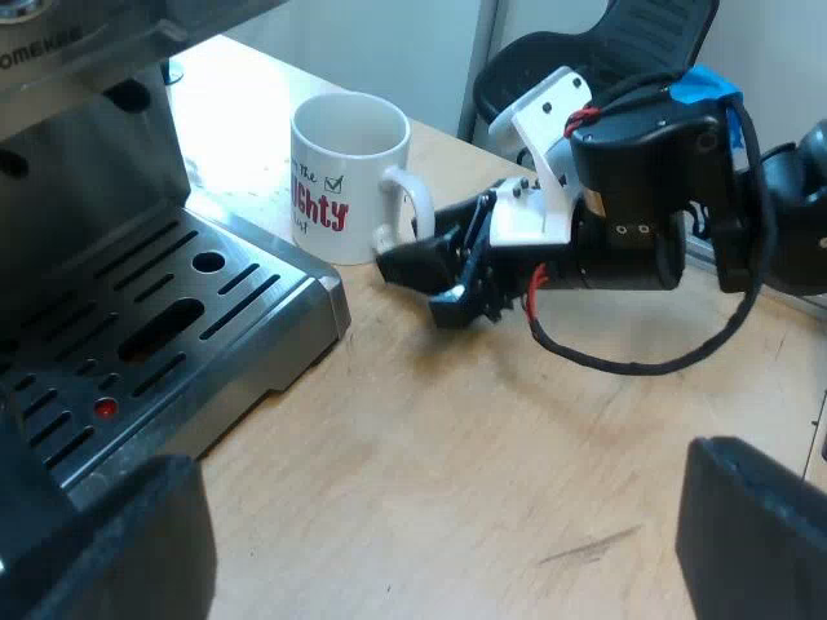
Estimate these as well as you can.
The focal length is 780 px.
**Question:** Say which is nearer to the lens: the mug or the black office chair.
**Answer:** mug

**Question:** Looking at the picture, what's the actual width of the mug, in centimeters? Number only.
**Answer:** 8.7

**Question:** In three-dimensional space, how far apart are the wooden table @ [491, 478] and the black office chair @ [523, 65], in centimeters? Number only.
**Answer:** 101.4

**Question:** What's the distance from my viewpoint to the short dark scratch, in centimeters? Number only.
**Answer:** 43.0

